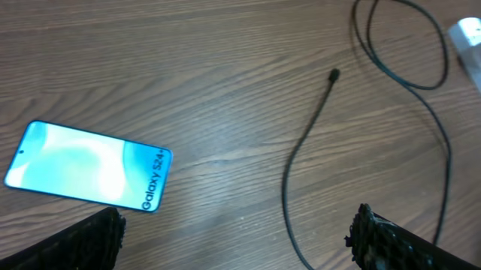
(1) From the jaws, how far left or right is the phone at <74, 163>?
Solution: About 0.183 metres to the left.
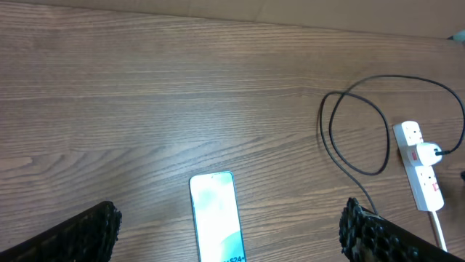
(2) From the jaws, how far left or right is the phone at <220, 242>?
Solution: About 0.020 metres to the left.
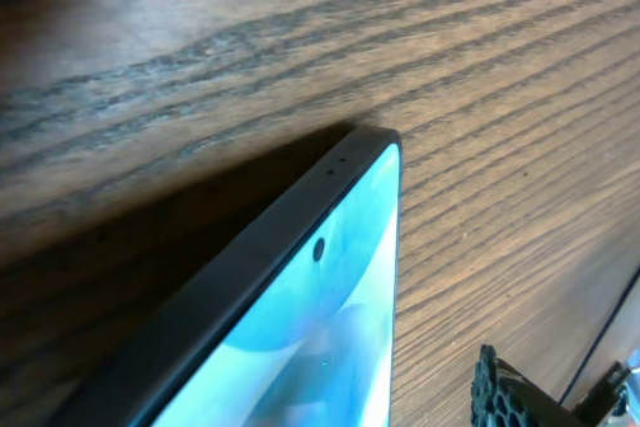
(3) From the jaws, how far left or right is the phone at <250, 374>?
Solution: About 0.016 metres to the left.
